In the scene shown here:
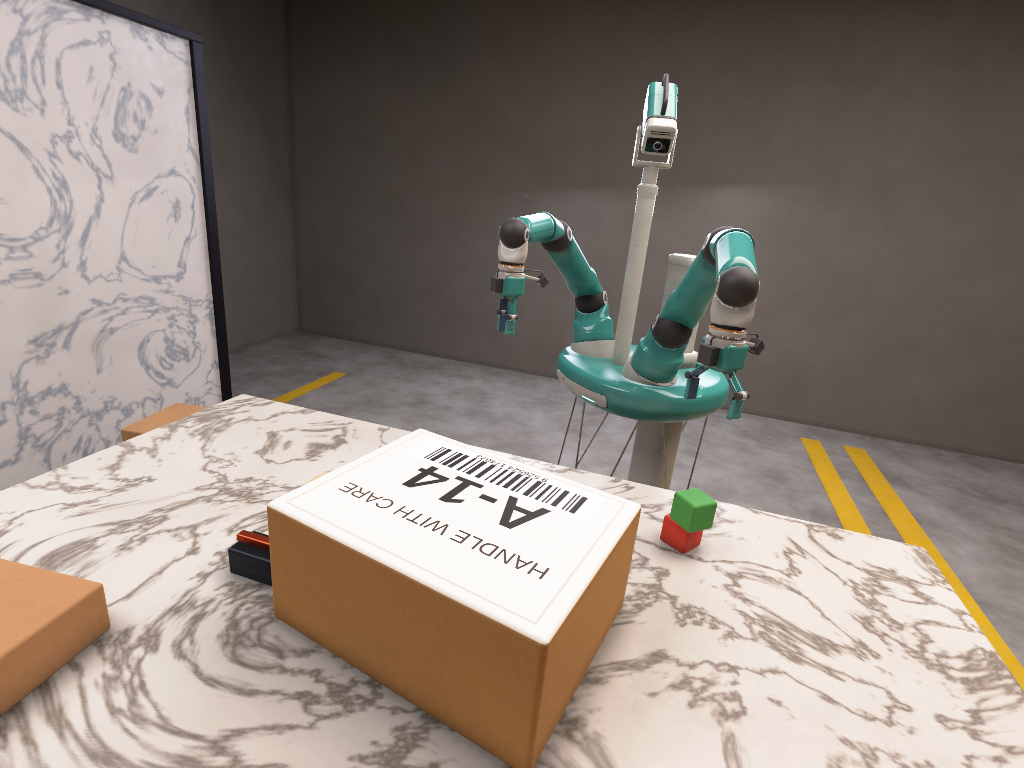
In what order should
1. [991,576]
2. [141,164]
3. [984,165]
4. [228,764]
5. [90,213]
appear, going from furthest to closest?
1. [984,165]
2. [991,576]
3. [141,164]
4. [90,213]
5. [228,764]

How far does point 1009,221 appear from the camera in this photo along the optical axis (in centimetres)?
324.4

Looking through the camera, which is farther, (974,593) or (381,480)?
(974,593)

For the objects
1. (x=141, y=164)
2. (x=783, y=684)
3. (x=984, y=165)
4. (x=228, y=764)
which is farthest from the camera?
(x=984, y=165)

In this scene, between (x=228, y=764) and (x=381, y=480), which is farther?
(x=381, y=480)

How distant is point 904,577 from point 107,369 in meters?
2.62

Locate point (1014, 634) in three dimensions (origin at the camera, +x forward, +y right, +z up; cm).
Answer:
(201.7, 187.3, -93.4)

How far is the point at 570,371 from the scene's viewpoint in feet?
5.52

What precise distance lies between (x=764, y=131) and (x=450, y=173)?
7.279 ft

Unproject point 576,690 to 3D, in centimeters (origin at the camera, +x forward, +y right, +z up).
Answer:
(74.2, 8.9, -42.1)

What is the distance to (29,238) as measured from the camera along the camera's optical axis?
1.79m

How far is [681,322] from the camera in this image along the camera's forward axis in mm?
1440

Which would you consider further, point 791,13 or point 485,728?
point 791,13

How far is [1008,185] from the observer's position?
125.87 inches

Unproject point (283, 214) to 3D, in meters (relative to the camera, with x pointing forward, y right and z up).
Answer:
(4.592, -1.940, 1.439)

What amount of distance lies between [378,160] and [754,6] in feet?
9.20

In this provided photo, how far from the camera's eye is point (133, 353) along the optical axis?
87.35 inches

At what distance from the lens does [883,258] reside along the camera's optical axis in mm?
3491

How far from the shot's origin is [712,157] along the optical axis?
3.62 meters

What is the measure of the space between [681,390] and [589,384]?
26.2cm

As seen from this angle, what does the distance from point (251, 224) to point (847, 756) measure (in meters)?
4.70

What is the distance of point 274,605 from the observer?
0.80 meters

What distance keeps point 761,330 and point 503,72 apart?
259.9cm
